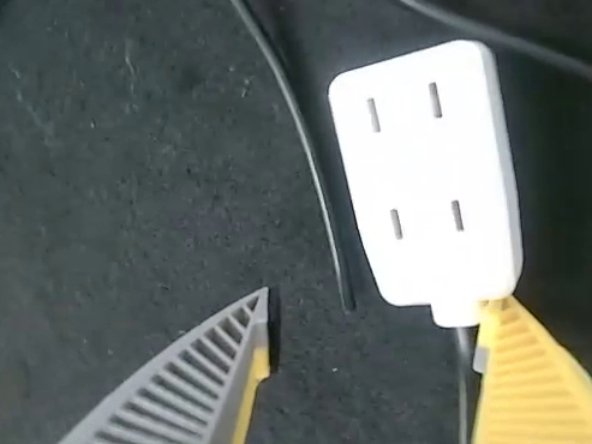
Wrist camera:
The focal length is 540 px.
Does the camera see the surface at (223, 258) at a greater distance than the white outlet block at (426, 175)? Yes
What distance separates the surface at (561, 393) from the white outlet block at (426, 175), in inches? 1.7
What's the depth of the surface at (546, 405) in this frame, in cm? 8.4
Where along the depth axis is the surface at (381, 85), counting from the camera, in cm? 10.3
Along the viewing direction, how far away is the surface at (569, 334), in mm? 117
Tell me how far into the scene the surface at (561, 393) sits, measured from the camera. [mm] 85
